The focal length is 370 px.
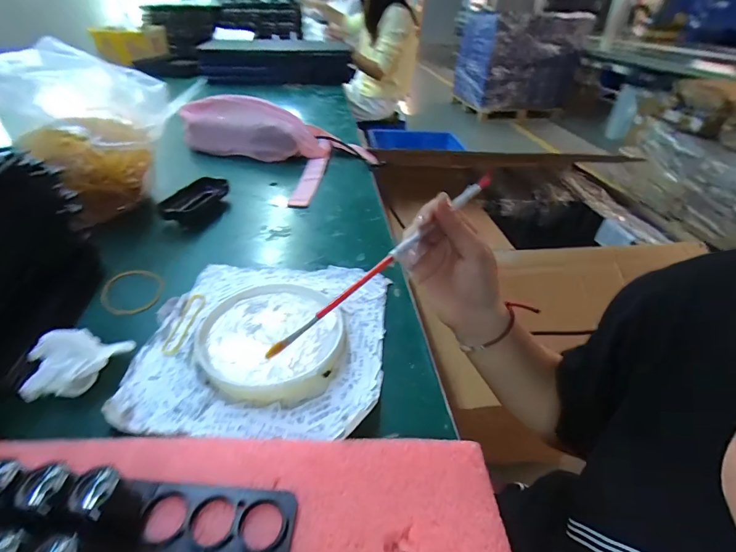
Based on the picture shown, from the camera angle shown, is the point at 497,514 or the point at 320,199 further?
the point at 320,199

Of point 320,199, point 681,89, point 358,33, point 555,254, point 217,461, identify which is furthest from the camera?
point 358,33

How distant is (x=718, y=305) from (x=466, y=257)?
15.9 centimetres

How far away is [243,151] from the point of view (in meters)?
0.671

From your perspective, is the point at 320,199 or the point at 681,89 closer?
the point at 320,199

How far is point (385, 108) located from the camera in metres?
2.104

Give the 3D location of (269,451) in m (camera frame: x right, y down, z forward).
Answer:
(-0.063, 0.113, 0.239)

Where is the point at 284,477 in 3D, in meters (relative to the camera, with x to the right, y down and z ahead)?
(-0.051, 0.123, 0.228)

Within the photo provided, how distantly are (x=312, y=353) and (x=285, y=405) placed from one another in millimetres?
47

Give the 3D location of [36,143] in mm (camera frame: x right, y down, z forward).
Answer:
(-360, -144, 404)

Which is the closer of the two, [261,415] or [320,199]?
[261,415]

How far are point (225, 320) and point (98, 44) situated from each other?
1.556 metres

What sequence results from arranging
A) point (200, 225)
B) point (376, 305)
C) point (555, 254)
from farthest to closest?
point (555, 254), point (200, 225), point (376, 305)

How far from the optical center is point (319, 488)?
223 mm

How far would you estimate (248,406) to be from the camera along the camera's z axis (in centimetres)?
27.4

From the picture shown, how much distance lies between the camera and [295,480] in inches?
8.90

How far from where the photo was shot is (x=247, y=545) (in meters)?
0.198

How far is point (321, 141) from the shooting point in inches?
27.15

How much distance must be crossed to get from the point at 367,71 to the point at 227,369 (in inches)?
72.31

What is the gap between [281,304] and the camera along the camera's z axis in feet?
1.142

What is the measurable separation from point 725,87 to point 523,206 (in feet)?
5.730

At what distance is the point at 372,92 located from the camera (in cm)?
194.0

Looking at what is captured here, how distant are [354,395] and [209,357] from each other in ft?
0.389
